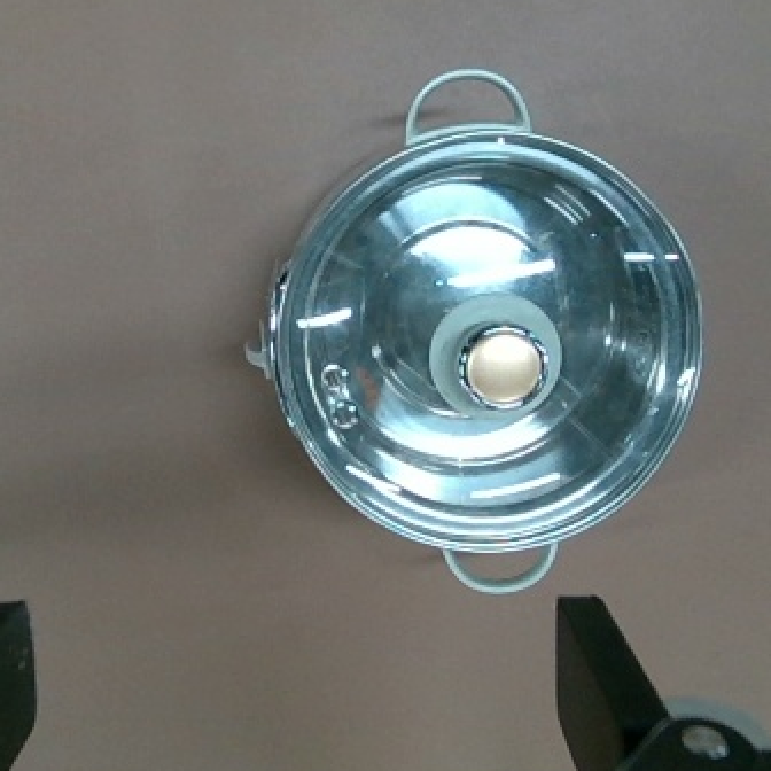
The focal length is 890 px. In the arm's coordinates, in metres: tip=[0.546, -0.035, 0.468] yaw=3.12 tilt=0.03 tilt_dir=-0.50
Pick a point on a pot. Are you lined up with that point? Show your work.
Pot: at (478, 354)
Where the gripper would land: (349, 318)
Gap right in the picture ≈ 0.068 m
Gap up in the picture ≈ -0.003 m
Picture right, in the arm's axes = (cos(yaw), sin(yaw)) = (cos(3.12), sin(3.12)) = (-1.000, 0.022)
Picture up, in the arm's axes = (-sin(yaw), cos(yaw)) = (-0.022, -1.000)
Move = gap right · picture right + gap up · picture up = 0.068 · (-1.000, 0.022) + (-0.003) · (-0.022, -1.000) = (-0.068, 0.004) m
Target = tip + move = (0.546, -0.035) + (-0.068, 0.004) = (0.478, -0.031) m
Distance to move = √((-0.068)² + 0.004²) = 0.068 m
Lined up (within 0.02 m)? 0.068 ≥ 0.02, so no
